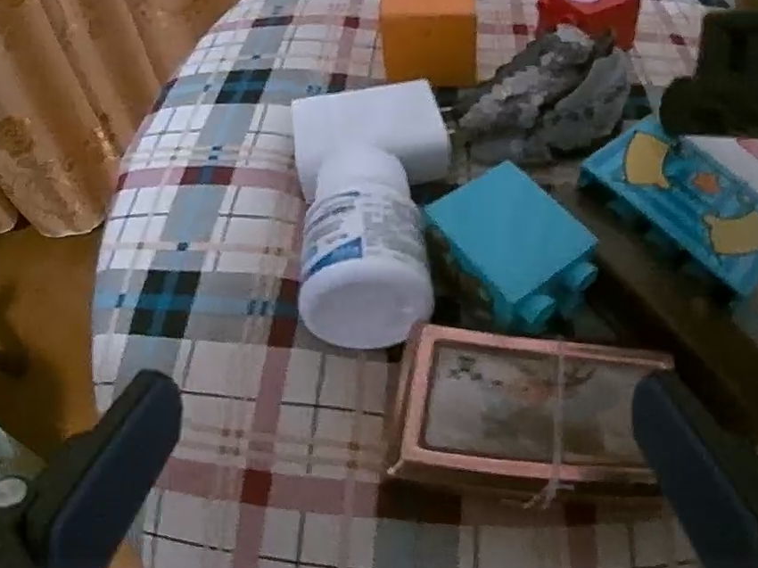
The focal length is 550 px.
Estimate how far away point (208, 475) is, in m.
0.126
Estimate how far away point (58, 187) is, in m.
0.822
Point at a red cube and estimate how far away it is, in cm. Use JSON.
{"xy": [590, 3], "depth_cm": 21.6}
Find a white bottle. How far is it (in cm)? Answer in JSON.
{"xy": [367, 288], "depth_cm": 13.6}
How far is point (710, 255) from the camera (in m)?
0.133
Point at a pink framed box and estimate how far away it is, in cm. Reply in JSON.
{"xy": [481, 413], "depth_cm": 12.1}
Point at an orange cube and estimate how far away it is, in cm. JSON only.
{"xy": [427, 11], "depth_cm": 20.4}
